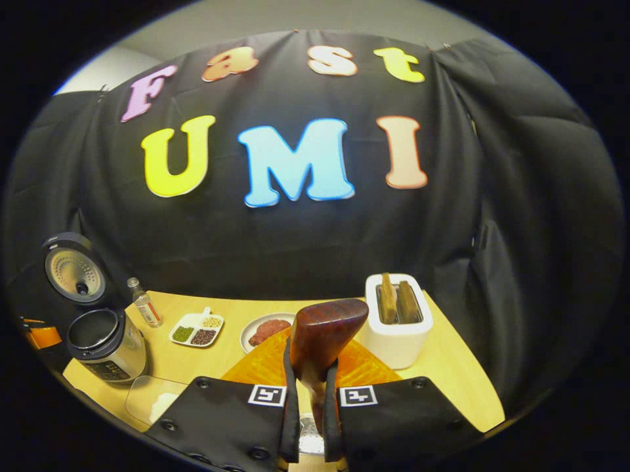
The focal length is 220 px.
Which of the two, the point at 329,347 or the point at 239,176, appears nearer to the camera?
the point at 329,347

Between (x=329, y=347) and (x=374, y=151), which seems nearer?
(x=329, y=347)

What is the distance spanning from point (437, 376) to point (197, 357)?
552 millimetres

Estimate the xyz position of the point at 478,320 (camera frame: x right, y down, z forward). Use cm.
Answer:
(57.8, 32.9, 50.6)

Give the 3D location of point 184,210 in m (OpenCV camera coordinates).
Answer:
(-0.437, -0.099, 0.602)

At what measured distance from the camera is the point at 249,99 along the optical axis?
50.6 centimetres

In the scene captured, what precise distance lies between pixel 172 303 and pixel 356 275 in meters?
0.683

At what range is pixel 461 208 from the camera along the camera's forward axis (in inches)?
24.49

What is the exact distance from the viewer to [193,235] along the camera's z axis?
628 millimetres

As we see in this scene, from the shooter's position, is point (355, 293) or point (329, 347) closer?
point (329, 347)

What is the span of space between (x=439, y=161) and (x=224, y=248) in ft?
2.644

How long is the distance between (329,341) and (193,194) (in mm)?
668

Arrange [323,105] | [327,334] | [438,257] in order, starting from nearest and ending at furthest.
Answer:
[327,334], [323,105], [438,257]

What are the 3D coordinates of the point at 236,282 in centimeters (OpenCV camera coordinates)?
(-27.7, 18.8, 68.8)

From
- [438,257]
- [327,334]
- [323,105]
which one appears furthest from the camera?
[438,257]

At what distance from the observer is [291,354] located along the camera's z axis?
8.9cm

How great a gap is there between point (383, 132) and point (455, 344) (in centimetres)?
69.4

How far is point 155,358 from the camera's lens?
33.1cm

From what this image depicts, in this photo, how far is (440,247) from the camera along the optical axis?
2.120 feet

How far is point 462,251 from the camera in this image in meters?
0.653

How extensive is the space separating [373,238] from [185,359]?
67.1cm

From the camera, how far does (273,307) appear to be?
58.6 centimetres

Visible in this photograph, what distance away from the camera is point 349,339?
8.4 centimetres
